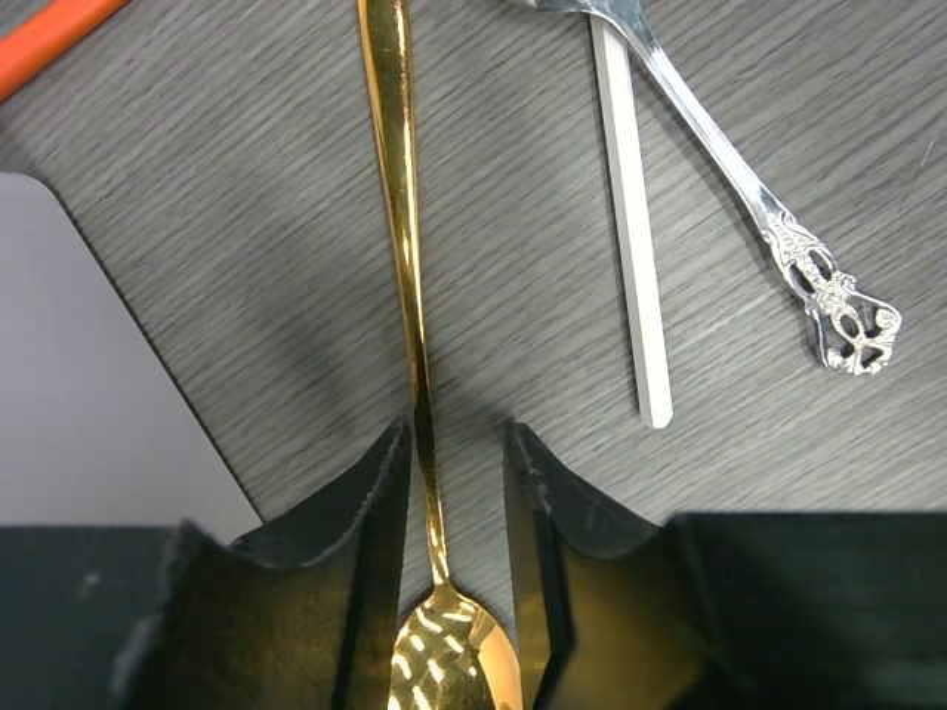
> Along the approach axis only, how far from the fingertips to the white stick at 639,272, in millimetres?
22 millimetres.
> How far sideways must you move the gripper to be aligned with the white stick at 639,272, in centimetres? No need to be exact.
Right by 4 centimetres.
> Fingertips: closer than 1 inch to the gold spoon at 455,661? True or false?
False.
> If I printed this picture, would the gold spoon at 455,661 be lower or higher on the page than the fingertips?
Lower.
